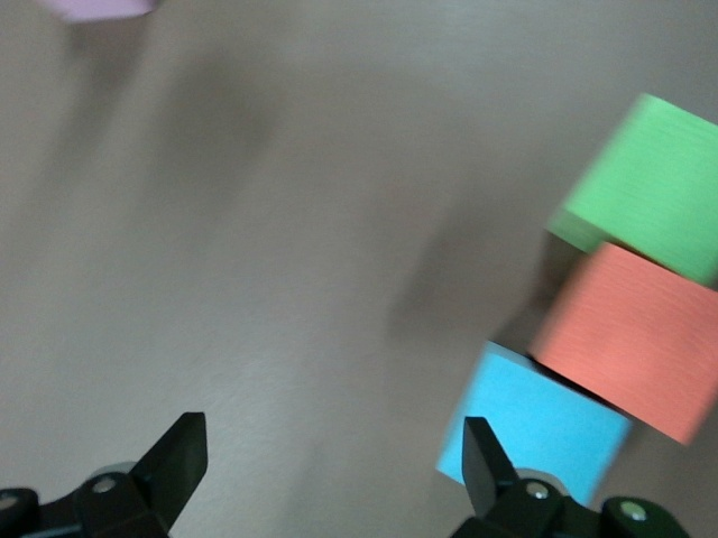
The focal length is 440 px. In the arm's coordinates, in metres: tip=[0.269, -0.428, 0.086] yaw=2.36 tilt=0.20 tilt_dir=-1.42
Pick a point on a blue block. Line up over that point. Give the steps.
Blue block: at (536, 433)
Going straight down, the gripper lands at: (372, 382)
Gap right in the image ≈ 0.081 m
Gap up in the image ≈ -0.010 m
Image right, in the arm's axes = (cos(yaw), sin(yaw)) = (cos(2.36), sin(2.36)) = (-0.710, 0.704)
Image up, in the arm's axes = (-sin(yaw), cos(yaw)) = (-0.704, -0.710)
Move = gap right × image right + gap up × image up = 0.081 × (-0.710, 0.704) + (-0.010) × (-0.704, -0.710) = (-0.050, 0.064) m
Goal = tip + move = (0.269, -0.428) + (-0.050, 0.064) = (0.219, -0.364) m
Length of the move = √((-0.050)² + 0.064²) = 0.081 m
Already lined up (within 0.02 m)? 0.081 ≥ 0.02, so no
